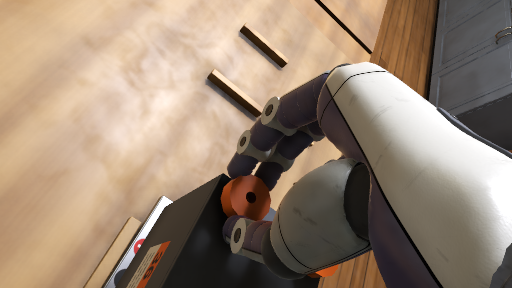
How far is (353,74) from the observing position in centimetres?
12.5

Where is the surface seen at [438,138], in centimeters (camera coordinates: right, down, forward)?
(4.5, -0.1, 8.7)

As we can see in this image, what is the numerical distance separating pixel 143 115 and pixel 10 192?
0.384ft

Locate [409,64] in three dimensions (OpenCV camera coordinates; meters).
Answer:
(1.117, -0.579, 2.544)

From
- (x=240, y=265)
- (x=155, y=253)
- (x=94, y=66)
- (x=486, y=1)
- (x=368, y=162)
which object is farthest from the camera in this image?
(x=486, y=1)

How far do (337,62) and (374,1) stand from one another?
0.25 m

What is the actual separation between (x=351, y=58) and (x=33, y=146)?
45.9 cm

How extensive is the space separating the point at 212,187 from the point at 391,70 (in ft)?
7.93

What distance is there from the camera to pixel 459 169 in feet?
0.25

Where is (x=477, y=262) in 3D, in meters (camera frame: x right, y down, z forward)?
(0.041, 0.022, 0.065)

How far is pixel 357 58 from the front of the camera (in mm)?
569

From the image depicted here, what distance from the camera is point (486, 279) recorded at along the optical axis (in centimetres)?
6.3

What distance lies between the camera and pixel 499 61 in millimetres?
2021

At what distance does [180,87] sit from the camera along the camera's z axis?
1.144 feet

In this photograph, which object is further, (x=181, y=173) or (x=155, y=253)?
(x=181, y=173)

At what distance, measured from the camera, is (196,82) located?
36.1 centimetres

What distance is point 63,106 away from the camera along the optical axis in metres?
0.28

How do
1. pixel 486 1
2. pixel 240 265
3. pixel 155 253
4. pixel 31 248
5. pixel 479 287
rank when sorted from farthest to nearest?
pixel 486 1
pixel 31 248
pixel 155 253
pixel 240 265
pixel 479 287

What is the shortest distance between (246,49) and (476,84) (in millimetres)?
2111

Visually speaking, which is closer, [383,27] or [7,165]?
[7,165]

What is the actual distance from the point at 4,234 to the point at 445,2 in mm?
3514

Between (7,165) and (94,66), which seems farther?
(94,66)

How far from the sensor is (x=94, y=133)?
0.29m
